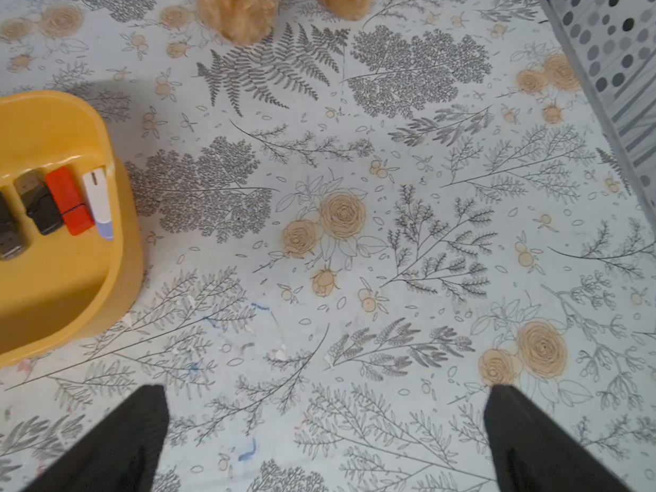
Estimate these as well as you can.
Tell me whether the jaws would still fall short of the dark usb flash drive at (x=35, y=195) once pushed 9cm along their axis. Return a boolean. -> true
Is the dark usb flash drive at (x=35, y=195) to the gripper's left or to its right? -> left
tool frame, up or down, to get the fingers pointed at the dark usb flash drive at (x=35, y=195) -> down
